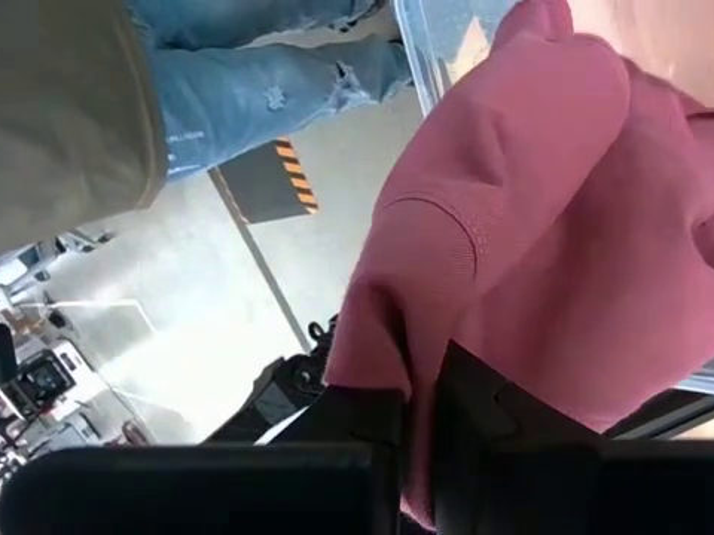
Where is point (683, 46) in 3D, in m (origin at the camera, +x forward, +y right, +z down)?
(0.293, 0.204, -0.138)

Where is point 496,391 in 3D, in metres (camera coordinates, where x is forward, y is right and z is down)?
(0.071, 0.021, 0.018)

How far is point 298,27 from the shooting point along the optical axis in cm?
101.2

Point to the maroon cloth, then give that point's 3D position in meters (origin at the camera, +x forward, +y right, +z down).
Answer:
(551, 253), at (0.128, 0.052, -0.004)

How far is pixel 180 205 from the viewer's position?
2532 mm

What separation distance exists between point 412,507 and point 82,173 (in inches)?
26.92

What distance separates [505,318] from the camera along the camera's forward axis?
123mm

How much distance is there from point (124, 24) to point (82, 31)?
0.056 m

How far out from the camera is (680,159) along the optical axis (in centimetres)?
13.3

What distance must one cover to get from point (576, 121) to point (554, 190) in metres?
0.021

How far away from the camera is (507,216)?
0.106 meters

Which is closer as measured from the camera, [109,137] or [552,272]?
[552,272]

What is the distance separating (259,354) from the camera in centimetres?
282.4

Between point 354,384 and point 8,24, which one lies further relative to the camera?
point 8,24

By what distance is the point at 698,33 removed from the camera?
0.286 metres

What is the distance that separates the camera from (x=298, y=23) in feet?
3.288

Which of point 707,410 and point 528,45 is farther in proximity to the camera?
point 707,410

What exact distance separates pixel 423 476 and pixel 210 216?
245.6 centimetres
